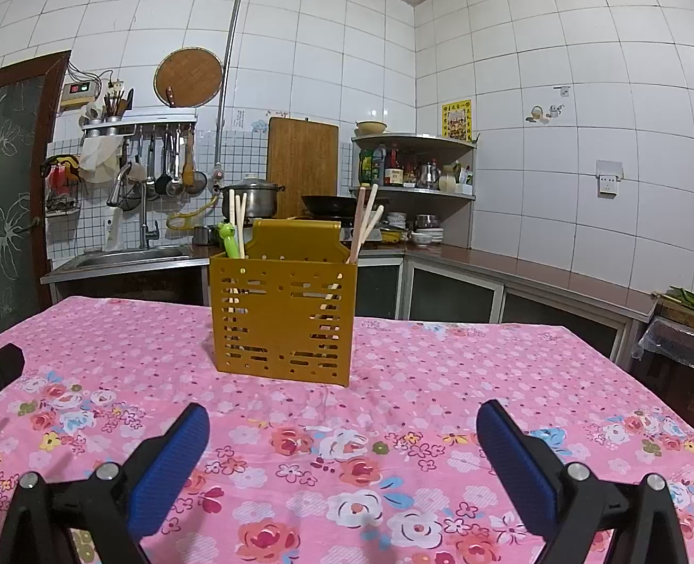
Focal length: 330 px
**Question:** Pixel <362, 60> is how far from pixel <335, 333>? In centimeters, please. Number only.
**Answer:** 212.2

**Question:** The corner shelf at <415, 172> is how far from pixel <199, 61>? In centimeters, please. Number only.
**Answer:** 139.0

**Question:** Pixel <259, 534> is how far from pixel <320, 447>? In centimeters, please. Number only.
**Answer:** 9.5

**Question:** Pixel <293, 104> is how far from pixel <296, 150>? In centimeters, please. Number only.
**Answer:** 28.4

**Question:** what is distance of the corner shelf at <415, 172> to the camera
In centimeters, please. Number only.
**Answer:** 185.8

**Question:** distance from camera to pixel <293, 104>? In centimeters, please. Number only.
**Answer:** 164.7

